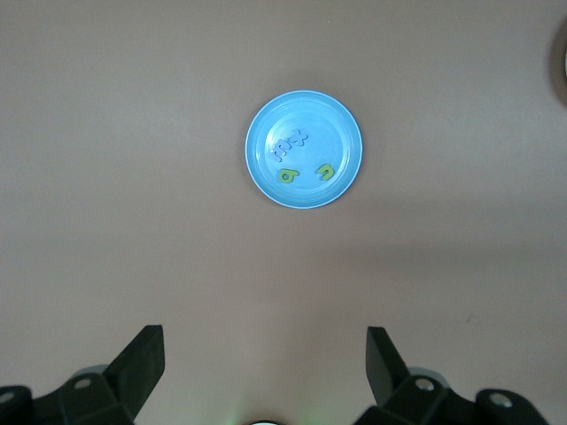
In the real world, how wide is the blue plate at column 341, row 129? 20.2cm
